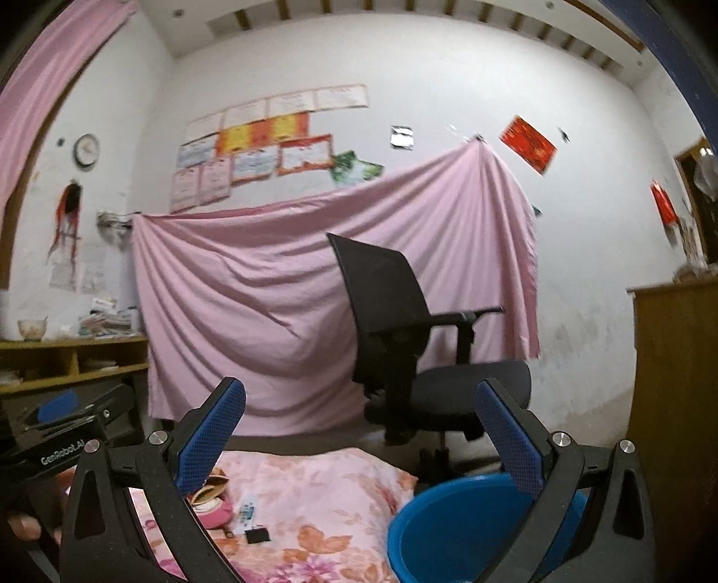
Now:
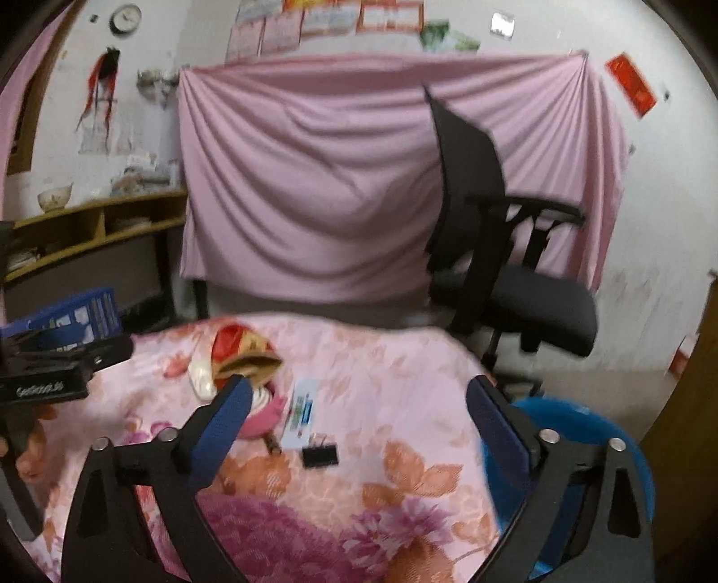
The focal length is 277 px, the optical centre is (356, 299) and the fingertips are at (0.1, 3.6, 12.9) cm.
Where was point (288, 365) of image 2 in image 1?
[238, 485]
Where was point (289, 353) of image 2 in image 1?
[238, 477]
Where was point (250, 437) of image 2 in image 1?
[211, 528]
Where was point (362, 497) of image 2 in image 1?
[282, 556]
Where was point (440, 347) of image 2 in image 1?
[348, 461]
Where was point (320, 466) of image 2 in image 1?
[258, 542]
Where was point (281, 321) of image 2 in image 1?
[232, 456]
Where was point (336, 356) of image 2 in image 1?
[270, 477]
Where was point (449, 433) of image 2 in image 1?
[345, 516]
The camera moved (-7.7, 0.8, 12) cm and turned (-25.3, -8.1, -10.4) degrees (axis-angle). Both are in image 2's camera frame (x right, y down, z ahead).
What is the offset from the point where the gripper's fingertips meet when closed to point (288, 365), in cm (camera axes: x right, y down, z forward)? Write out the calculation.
Same point in image 1: (238, 485)
Lens distortion: too large to triangulate
Depth by eye ≈ 27.6 cm
Right of the camera ≈ -7.0 cm
Down from the camera ≈ 6.9 cm
Offset = (right, down, depth) − fingertips = (-7.0, 6.9, 27.6) − (0.1, 3.6, 12.9) = (-7.1, 3.3, 14.7) cm
Would closing now pinch that exact spot? no
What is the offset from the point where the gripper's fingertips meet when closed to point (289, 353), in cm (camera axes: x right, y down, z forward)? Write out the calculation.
Same point in image 1: (238, 477)
Lens distortion: too large to triangulate
Depth by eye ≈ 29.1 cm
Right of the camera ≈ -7.3 cm
Down from the camera ≈ 5.9 cm
Offset = (right, down, depth) − fingertips = (-7.3, 5.9, 29.1) − (0.1, 3.6, 12.9) = (-7.4, 2.3, 16.2) cm
Would closing now pinch that exact spot? no
